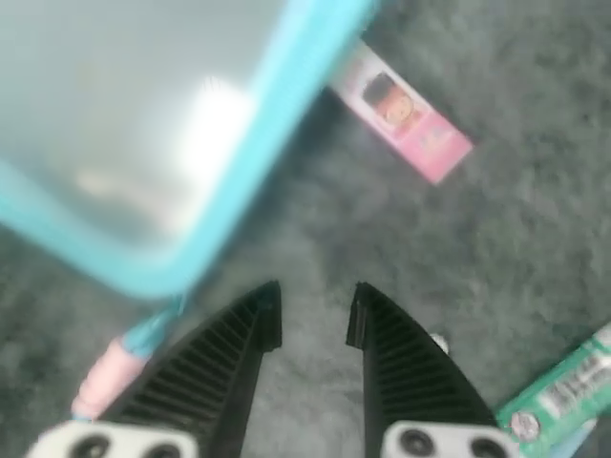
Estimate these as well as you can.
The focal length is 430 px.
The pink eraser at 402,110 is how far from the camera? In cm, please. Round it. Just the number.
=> 14
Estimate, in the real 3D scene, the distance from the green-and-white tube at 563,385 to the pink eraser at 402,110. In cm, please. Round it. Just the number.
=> 11
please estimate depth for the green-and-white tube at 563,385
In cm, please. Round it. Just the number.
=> 15
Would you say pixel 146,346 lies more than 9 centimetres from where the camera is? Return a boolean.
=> True
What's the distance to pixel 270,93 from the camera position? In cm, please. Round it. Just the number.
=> 14
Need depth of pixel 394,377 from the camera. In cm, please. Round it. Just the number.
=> 9
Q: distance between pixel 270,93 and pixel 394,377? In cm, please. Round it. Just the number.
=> 9
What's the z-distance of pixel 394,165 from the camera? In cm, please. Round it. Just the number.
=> 15
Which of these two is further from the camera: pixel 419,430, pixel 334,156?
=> pixel 334,156
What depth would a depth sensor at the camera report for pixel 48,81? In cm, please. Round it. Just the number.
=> 14
